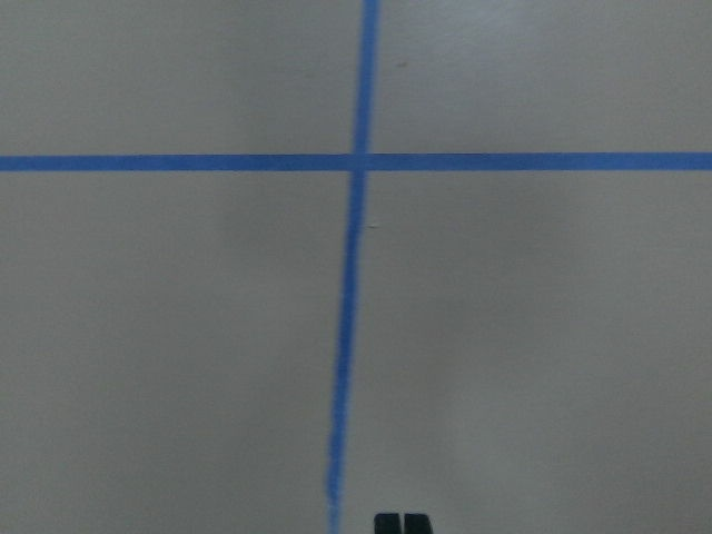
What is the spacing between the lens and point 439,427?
0.30 m

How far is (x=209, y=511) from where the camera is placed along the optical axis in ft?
1.03

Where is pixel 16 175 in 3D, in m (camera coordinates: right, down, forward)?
(-0.216, -0.057, 0.325)

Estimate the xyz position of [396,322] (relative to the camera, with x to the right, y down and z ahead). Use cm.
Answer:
(2.4, 3.4, 30.7)

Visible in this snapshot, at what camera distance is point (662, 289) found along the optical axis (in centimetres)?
29.4

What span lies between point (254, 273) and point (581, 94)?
22.0 centimetres

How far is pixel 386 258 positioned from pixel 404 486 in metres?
0.14

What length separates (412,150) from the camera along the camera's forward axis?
0.31 m

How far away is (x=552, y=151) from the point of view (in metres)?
0.30

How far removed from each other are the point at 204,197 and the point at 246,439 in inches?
5.94

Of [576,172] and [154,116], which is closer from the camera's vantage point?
[576,172]

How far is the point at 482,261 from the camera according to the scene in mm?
302

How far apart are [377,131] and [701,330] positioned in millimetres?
219

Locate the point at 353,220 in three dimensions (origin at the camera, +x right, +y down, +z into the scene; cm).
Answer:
(-0.2, -2.7, 30.8)

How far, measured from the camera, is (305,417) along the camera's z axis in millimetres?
310

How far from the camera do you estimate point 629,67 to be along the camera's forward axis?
0.967 ft

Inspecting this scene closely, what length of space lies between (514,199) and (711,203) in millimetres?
110

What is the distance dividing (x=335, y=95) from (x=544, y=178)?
0.13 meters

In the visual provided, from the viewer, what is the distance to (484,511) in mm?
303
